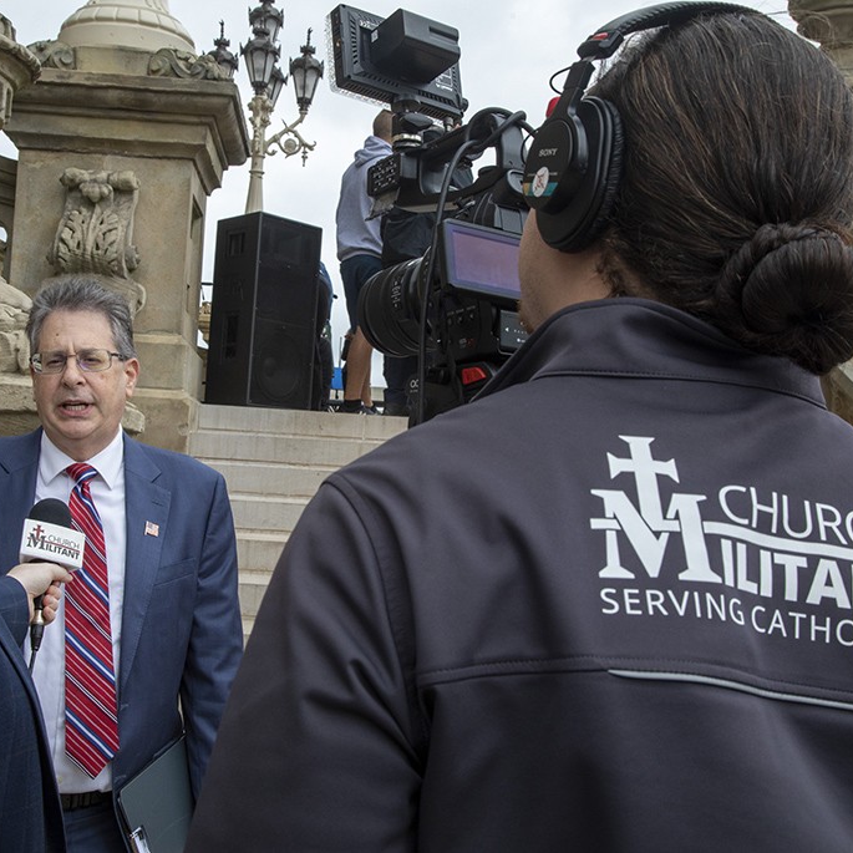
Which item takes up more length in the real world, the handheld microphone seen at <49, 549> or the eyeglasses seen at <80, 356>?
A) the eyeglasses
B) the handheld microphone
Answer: B
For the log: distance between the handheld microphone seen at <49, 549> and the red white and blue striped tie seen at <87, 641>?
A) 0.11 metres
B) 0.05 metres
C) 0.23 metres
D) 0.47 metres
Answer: C
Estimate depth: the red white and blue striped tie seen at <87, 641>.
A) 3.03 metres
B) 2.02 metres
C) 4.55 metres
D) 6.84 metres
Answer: B
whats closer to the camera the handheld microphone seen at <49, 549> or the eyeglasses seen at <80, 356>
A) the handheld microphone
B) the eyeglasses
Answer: A
